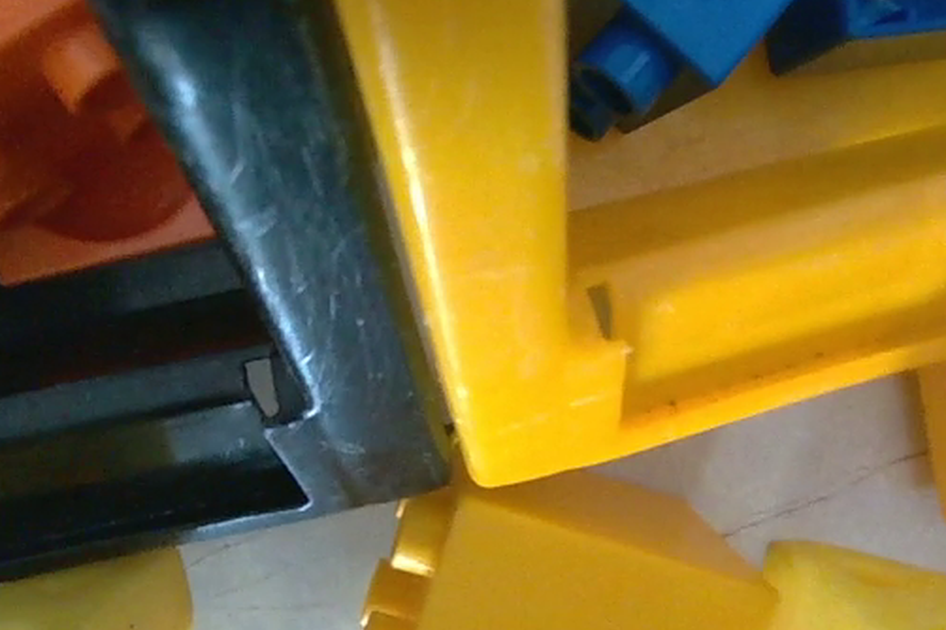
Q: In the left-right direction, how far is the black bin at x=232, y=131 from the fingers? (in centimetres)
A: left by 1.3 cm
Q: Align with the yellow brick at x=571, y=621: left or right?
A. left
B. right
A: B
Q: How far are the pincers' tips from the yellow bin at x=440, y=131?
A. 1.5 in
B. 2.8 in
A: B
